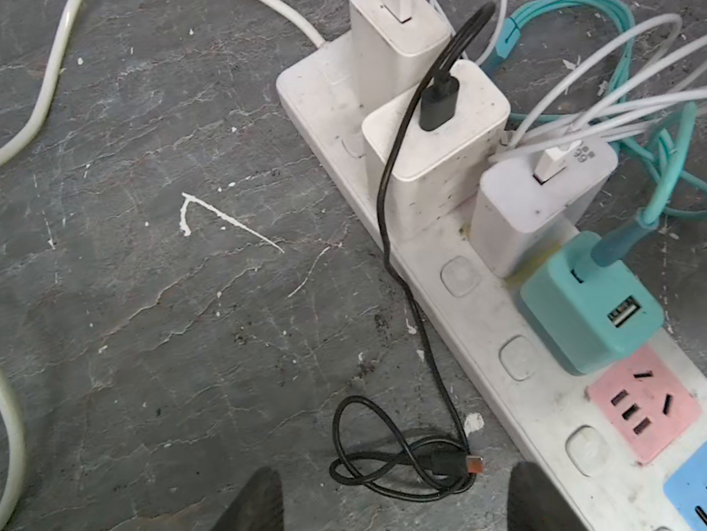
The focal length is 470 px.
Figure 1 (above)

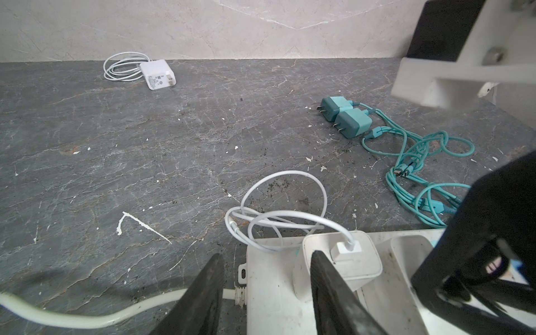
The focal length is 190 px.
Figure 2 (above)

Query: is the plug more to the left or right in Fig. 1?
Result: Right
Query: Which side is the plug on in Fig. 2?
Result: Right
